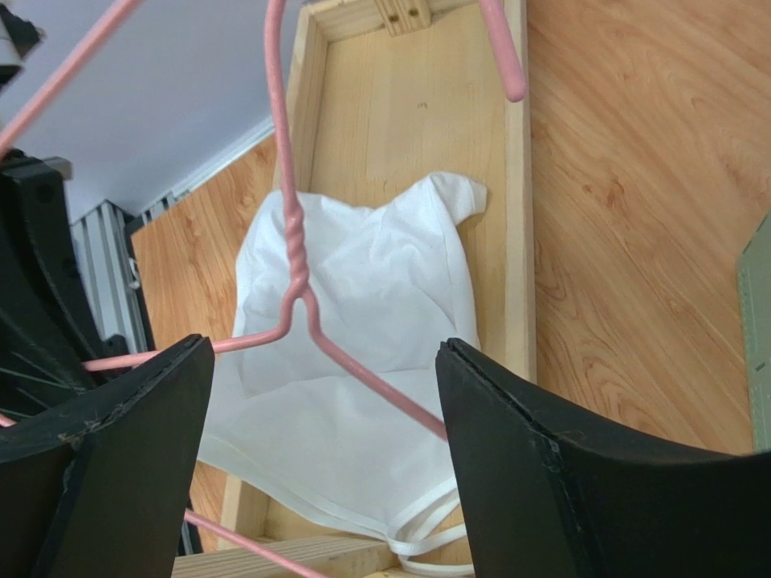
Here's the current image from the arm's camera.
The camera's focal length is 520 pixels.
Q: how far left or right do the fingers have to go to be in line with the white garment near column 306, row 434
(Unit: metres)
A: left 0.013
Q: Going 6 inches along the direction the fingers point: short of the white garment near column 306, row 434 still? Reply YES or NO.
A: NO.
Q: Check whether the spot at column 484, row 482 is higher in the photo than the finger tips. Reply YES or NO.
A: NO.
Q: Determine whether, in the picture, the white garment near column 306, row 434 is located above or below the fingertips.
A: Below.
